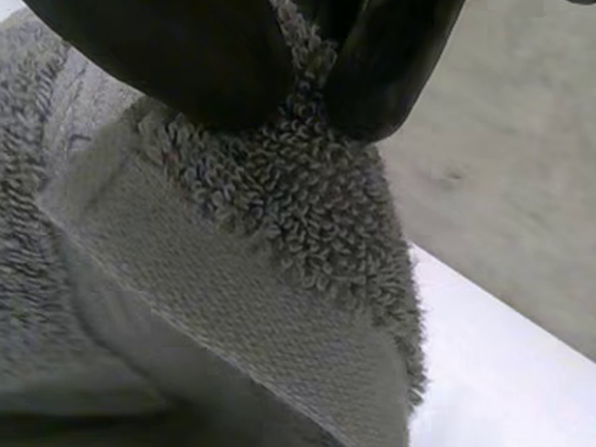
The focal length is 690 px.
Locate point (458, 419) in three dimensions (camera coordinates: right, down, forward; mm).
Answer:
(102, 125, 436)

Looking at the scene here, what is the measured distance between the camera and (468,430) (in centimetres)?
43.1

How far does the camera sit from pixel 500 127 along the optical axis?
602 mm

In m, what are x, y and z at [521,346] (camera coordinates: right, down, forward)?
(0.188, 0.103, 0.569)

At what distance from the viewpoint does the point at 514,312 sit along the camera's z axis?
62.2 centimetres

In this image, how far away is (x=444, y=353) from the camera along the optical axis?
502 mm

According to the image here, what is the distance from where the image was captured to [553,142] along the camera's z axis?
0.583m

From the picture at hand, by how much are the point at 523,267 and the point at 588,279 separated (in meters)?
0.058

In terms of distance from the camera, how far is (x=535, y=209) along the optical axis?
60.1cm

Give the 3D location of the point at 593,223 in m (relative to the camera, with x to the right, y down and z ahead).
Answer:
(0.257, 0.000, 0.579)

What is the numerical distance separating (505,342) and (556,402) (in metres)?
0.067

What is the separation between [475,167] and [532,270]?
107 mm

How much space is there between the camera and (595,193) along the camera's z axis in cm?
57.4

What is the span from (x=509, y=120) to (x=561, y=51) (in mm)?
73

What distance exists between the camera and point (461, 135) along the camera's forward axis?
621mm

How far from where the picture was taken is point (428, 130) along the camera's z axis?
2.084 ft
